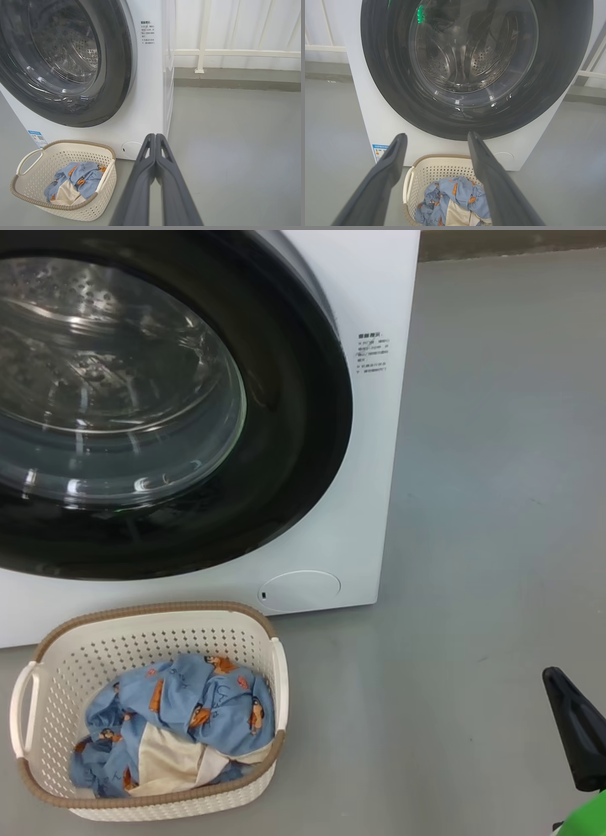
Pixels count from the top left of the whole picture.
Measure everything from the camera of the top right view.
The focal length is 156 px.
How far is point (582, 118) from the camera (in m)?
1.04
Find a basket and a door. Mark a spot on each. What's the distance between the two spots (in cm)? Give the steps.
Basket: at (429, 169), depth ≈ 52.6 cm
Door: at (382, 78), depth ≈ 36.5 cm
Difference across the image ≈ 29.4 cm
Depth difference = 52.6 − 36.5 = 16.1 cm
Straight-line distance = √(difference across the image² + depth difference²) = √(29.4² + 16.1²) = 33.5 cm
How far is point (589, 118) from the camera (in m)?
1.06
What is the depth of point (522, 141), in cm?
52.1
